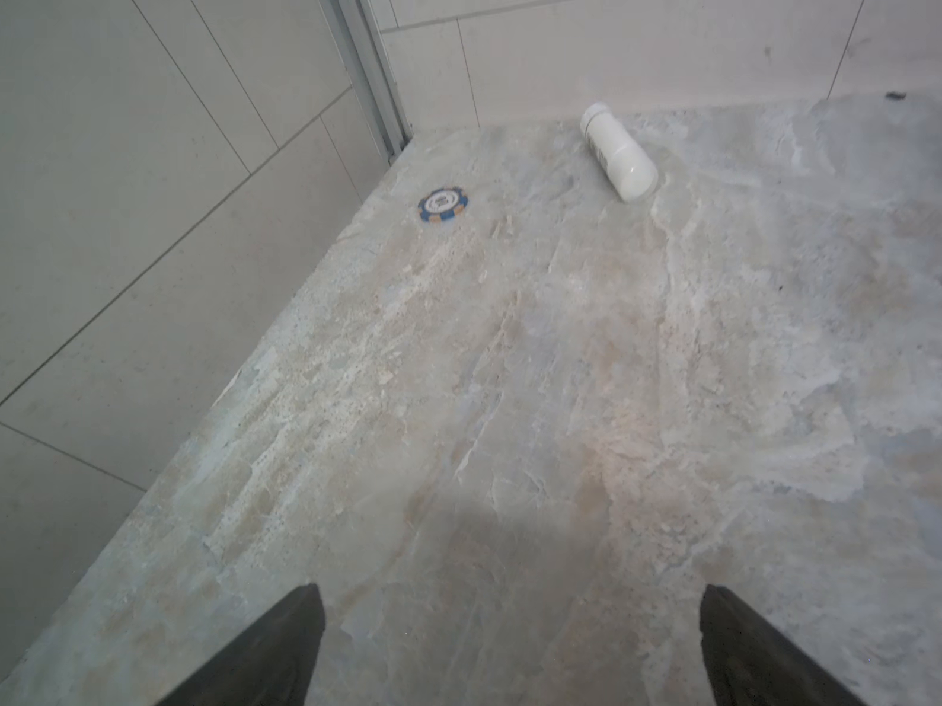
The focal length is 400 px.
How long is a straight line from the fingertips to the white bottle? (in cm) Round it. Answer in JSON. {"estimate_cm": 26}
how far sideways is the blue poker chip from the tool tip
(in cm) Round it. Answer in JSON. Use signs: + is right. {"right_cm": -5}
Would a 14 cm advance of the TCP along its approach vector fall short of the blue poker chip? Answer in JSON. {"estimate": true}
